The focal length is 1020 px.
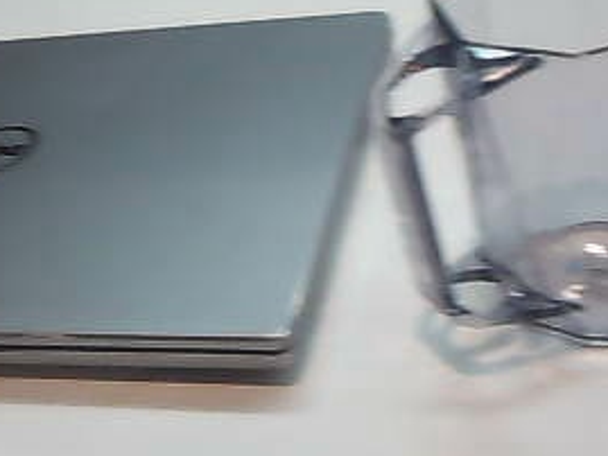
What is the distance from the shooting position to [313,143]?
15.75 inches

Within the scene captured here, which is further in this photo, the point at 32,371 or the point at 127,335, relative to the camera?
the point at 32,371

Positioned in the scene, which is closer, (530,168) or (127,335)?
(530,168)

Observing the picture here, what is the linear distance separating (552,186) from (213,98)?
19.8 cm

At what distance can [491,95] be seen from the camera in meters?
0.268

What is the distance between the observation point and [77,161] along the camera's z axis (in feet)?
1.386

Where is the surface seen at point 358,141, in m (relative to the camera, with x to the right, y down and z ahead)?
(0.022, -0.035, 0.413)

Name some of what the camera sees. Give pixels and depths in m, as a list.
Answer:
- cup (588, 134): 0.274 m
- laptop (21, 177): 0.421 m

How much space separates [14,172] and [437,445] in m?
0.221

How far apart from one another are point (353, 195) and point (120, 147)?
10.1 centimetres

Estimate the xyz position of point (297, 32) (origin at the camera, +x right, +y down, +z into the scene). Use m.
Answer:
(-0.003, -0.093, 0.485)

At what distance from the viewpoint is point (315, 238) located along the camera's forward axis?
351mm

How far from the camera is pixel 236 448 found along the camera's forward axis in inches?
12.17

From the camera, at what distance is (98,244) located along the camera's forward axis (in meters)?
0.371

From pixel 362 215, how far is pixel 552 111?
0.130 m

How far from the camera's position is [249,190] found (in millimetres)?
382

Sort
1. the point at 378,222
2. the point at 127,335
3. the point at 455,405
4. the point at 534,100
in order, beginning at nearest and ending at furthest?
the point at 534,100
the point at 455,405
the point at 127,335
the point at 378,222

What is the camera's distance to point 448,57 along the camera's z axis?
271 millimetres
